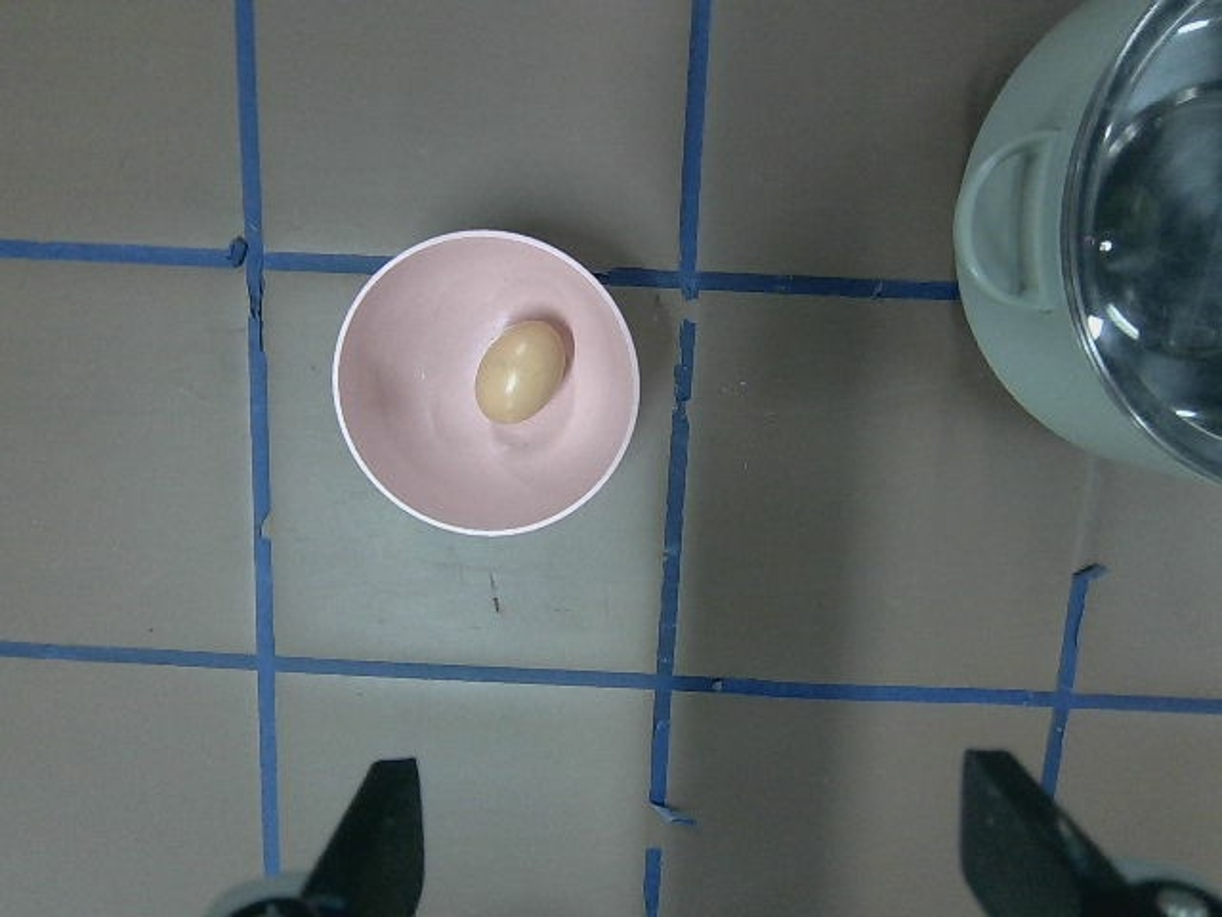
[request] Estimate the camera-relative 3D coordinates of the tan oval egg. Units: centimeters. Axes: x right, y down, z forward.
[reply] (-5.0, -4.6, 46.0)
